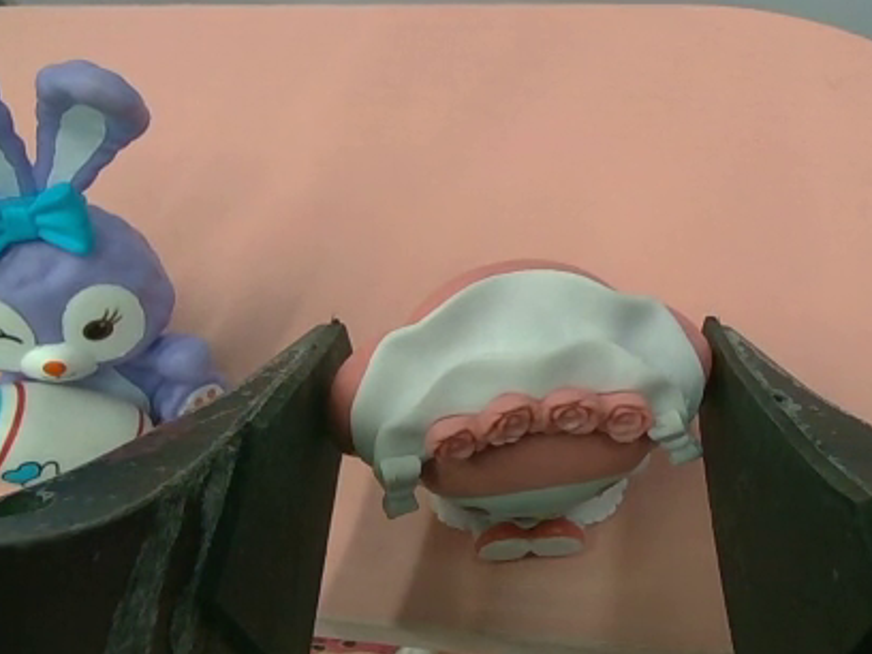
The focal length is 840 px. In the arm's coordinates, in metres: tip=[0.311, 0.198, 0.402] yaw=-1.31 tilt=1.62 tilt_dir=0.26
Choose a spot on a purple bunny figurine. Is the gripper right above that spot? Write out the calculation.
Purple bunny figurine: pixel (58, 296)
Where the gripper would land: (528, 342)
Gap right in the picture ≈ -0.077 m
Gap up in the picture ≈ 0.000 m
Picture right, in the arm's axes = (cos(yaw), sin(yaw)) = (cos(-1.31), sin(-1.31)) = (0.258, -0.966)
Picture up, in the arm's axes = (-sin(yaw), cos(yaw)) = (0.966, 0.258)
Move = gap right × picture right + gap up × picture up = -0.077 × (0.258, -0.966) + 0.000 × (0.966, 0.258) = (-0.020, 0.074) m
Target = tip + move = (0.311, 0.198) + (-0.020, 0.074) = (0.291, 0.272) m
Distance to move = √((-0.020)² + 0.074²) = 0.077 m
Lined up (within 0.02 m)? 0.077 ≥ 0.02, so no
